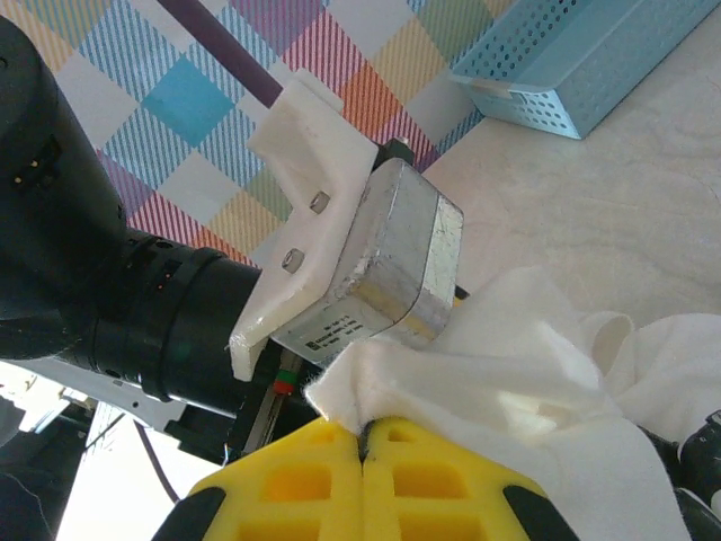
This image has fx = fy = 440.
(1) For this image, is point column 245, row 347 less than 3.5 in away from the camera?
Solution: no
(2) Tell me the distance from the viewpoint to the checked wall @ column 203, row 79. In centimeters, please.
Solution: 58.1 cm
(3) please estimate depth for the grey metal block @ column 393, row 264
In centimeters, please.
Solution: 9.0 cm
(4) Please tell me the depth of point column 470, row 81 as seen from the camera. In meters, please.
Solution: 0.556 m
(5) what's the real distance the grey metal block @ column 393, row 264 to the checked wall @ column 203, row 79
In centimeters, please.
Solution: 59.0 cm
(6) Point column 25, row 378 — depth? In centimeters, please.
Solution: 115.9 cm
